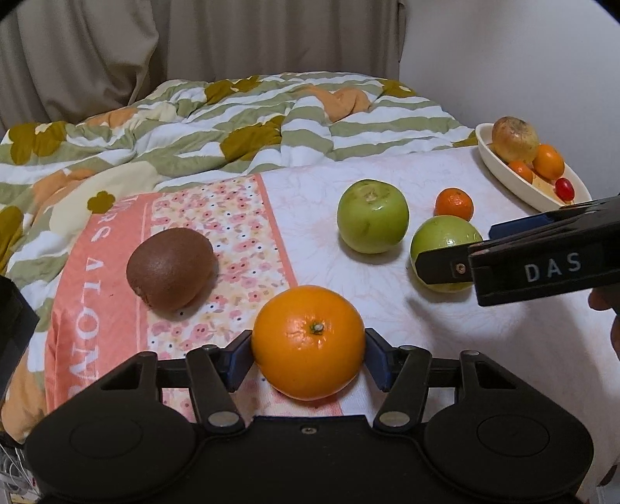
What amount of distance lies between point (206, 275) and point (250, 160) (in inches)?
18.88

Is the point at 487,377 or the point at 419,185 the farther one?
the point at 419,185

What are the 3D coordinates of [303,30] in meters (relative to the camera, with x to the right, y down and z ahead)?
(-0.029, -1.020, 1.046)

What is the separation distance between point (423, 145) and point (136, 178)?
650 millimetres

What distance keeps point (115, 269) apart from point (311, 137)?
51.1cm

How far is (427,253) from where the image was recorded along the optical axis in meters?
0.15

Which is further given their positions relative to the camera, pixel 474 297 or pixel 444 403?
pixel 474 297

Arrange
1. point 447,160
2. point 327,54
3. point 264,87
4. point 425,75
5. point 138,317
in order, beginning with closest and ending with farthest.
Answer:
point 138,317 → point 447,160 → point 264,87 → point 425,75 → point 327,54

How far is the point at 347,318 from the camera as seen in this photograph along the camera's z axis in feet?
0.42

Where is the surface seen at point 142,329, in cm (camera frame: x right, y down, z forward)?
(-11.2, 5.0, 16.6)

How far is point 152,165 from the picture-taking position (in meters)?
0.56

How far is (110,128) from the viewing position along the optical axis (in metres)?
0.68

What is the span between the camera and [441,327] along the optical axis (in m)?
0.17

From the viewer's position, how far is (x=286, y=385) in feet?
0.39

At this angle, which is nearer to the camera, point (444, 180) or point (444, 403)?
point (444, 403)

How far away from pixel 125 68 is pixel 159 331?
117.8 cm

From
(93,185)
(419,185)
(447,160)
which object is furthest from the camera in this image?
(93,185)

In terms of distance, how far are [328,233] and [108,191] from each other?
0.54 m

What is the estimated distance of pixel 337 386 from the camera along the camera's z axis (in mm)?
122

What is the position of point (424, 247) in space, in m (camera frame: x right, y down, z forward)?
(0.072, -0.003, 0.172)

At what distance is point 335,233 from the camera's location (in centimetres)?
22.6

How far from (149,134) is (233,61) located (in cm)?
68.3

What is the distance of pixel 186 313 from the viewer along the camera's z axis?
17.7cm
